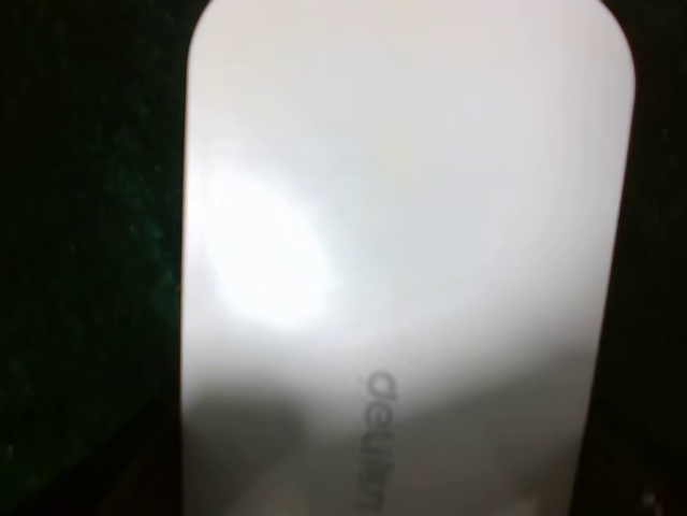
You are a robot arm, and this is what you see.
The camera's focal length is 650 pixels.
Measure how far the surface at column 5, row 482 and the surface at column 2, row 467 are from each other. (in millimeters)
4

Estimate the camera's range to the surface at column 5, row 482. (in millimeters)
140

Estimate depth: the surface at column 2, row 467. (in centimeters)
13.9

